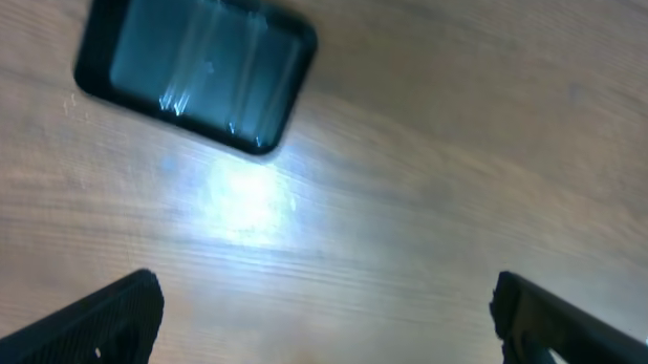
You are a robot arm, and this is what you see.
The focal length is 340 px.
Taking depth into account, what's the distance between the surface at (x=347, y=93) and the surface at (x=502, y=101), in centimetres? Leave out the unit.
17.5
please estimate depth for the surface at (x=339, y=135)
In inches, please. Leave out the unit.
14.3
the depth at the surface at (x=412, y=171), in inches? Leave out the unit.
15.0
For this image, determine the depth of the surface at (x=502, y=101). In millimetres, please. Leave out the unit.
377
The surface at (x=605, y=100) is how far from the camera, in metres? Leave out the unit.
0.392
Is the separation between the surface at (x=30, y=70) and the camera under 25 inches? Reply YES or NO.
YES
